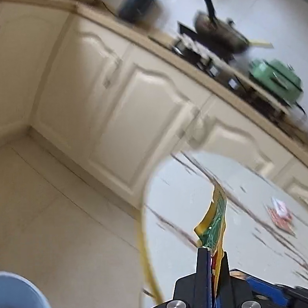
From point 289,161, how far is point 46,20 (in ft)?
4.082

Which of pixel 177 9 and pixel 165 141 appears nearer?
pixel 165 141

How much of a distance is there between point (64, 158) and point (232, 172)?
102.6 centimetres

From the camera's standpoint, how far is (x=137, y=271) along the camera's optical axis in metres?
0.957

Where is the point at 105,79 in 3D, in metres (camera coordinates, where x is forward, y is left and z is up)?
(1.178, 0.252, 0.372)

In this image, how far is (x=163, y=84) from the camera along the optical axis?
1073 millimetres

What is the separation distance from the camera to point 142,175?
125.8 centimetres

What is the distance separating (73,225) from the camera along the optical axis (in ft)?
3.253

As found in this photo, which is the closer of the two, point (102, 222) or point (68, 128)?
point (102, 222)

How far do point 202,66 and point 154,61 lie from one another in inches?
8.80

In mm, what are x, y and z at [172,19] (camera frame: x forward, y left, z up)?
(1479, -76, 907)

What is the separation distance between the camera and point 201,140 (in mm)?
1084

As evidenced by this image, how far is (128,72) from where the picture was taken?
3.679ft

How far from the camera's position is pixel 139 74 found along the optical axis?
1.102 m

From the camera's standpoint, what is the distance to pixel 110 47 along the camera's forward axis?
1.115 meters

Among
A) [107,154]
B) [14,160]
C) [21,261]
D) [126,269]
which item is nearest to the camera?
[21,261]

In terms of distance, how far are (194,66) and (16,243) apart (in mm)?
1008
